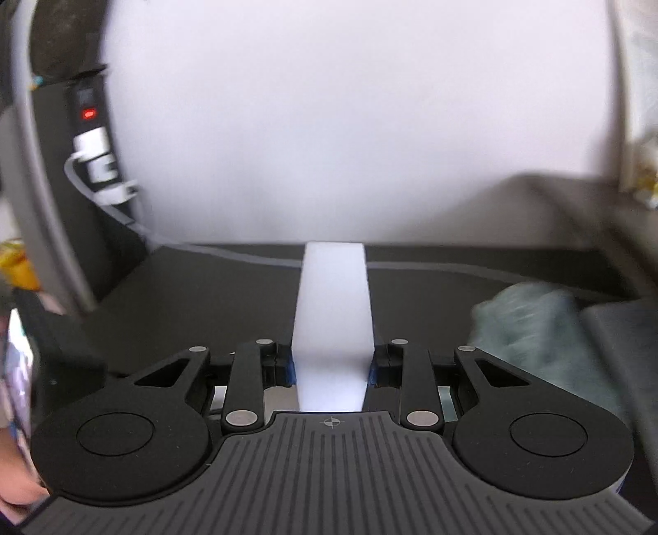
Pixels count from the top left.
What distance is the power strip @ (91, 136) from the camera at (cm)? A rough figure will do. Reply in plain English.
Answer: Measured from the camera, the power strip @ (91, 136) is 42 cm away.
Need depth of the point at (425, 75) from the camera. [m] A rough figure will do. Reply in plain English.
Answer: Along the camera's viewing axis, the point at (425, 75) is 0.34 m out.
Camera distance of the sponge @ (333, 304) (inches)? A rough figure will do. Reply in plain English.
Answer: The range from the camera to the sponge @ (333, 304) is 5 in.
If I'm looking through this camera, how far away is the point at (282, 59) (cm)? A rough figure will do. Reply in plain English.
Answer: The camera sees the point at (282, 59) at a depth of 36 cm.
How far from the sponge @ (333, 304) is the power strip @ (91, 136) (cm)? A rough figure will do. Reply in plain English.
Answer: The segment joining the power strip @ (91, 136) and the sponge @ (333, 304) has a length of 63 cm.
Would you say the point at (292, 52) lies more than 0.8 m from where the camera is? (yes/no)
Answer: No.
